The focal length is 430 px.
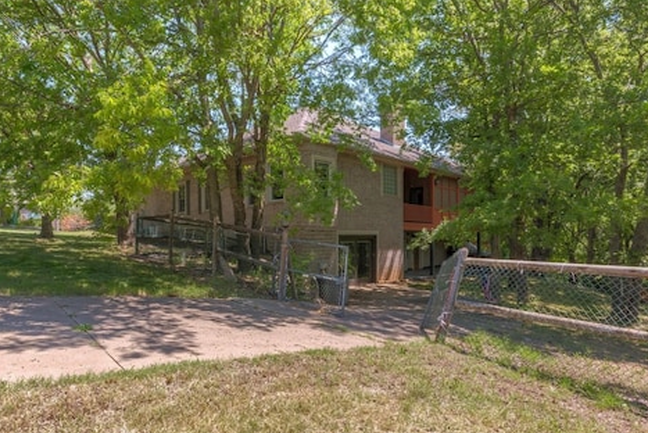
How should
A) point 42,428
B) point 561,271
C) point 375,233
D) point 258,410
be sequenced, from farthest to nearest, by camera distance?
1. point 375,233
2. point 561,271
3. point 258,410
4. point 42,428

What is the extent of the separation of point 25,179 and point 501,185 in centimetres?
1028

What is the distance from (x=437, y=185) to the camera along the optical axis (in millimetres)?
22217

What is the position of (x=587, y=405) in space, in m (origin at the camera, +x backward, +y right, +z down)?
(-4.08, 2.54, 1.83)

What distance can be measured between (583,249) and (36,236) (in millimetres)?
29235

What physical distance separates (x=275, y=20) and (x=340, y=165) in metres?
7.57

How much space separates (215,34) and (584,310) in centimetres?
770

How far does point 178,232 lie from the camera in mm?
14939

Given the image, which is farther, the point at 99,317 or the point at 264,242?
the point at 264,242

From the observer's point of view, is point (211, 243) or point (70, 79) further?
point (211, 243)

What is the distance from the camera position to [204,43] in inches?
335

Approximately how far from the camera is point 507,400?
3904 mm

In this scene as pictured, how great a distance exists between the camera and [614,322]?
727 cm

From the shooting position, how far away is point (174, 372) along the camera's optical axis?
3.86 meters

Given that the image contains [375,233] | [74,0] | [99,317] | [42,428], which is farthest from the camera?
[375,233]

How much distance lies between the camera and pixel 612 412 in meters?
3.98

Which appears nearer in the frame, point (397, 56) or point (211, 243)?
point (397, 56)

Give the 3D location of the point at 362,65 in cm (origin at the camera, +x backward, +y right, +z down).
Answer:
(-1102, 97, -375)

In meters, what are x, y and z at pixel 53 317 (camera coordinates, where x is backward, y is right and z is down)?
(-5.77, -3.69, 1.38)

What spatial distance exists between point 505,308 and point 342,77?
7.35 metres

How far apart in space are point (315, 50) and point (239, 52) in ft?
9.20

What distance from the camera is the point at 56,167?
733 cm

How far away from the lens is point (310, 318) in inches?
290
